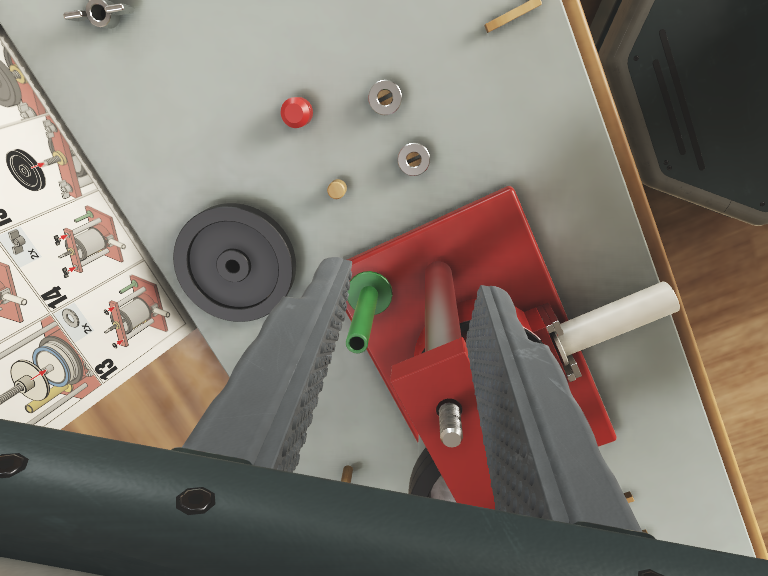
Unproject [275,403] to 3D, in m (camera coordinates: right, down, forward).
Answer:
(-0.021, 0.023, 0.110)

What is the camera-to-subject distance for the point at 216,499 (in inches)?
2.75

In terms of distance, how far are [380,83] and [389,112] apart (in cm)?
2.1

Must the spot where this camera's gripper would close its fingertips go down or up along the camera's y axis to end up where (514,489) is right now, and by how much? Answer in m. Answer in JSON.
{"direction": "down", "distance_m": 0.037}

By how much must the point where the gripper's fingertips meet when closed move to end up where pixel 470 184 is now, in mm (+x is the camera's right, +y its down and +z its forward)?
(59, -87, 231)

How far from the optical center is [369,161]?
438mm

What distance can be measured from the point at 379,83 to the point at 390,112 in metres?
0.02

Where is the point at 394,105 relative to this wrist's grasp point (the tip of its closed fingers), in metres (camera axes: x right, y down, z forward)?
(-0.002, -0.141, 0.204)

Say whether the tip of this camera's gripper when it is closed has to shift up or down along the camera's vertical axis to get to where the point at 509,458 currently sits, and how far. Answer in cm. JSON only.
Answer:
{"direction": "down", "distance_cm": 3.3}

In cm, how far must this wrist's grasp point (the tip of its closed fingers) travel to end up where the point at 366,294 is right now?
22.6

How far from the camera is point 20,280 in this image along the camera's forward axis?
40.7cm

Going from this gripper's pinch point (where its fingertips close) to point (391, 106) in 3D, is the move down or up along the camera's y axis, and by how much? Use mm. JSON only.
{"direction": "up", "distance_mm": 140}

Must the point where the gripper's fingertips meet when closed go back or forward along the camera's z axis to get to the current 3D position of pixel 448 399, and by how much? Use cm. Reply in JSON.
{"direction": "forward", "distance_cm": 5.5}

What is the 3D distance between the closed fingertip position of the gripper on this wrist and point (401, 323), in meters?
0.26

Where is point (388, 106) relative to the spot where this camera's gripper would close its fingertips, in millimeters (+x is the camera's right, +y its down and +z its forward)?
(-7, -140, 204)

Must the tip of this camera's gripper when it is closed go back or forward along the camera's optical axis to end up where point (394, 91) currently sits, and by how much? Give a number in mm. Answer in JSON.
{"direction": "forward", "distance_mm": 200}

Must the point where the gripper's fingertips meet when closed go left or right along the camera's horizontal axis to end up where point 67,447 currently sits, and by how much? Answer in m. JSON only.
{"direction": "left", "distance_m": 0.052}

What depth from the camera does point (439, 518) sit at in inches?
2.90

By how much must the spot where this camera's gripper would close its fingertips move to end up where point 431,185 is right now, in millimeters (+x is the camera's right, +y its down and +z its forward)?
(28, -87, 233)

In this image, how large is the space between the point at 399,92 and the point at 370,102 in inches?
0.89
